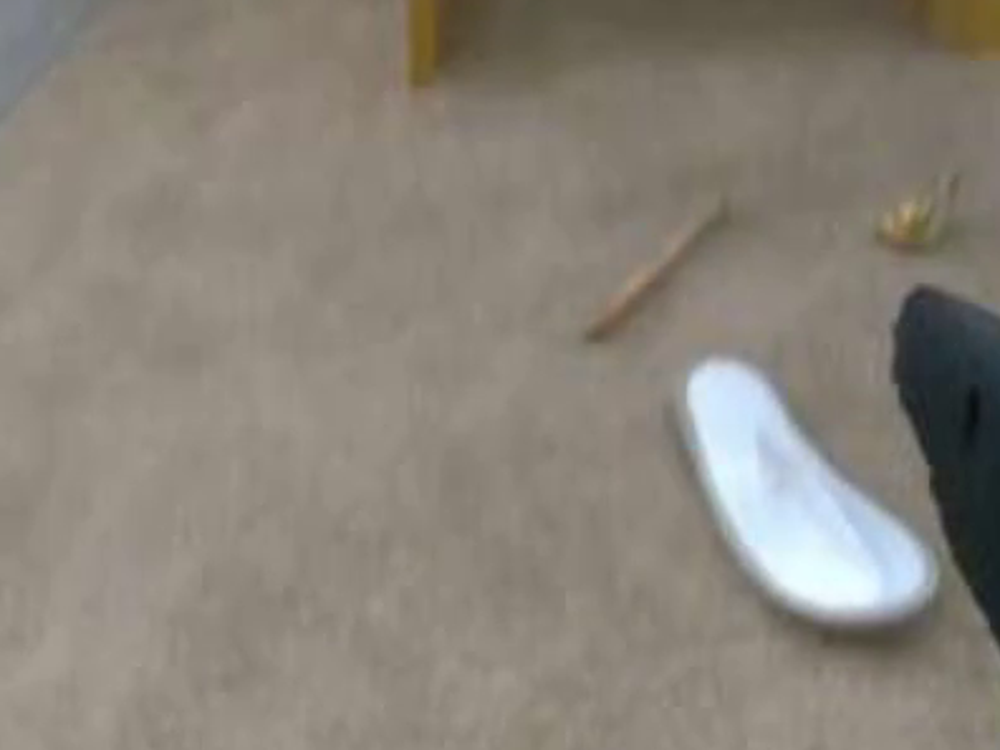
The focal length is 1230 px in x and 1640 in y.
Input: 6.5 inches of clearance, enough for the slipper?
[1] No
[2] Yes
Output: [2]
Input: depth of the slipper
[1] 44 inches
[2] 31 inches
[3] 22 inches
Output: [2]
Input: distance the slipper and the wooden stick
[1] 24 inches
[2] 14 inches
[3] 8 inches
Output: [2]
